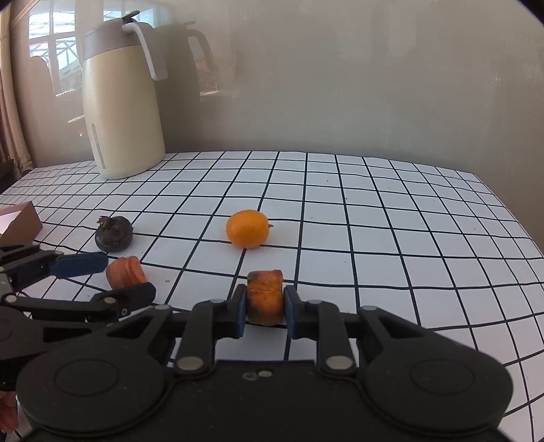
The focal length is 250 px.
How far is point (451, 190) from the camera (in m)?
0.299
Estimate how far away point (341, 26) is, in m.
0.288
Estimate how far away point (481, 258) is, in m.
0.189
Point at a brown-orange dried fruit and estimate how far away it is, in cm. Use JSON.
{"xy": [264, 295], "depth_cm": 12.7}
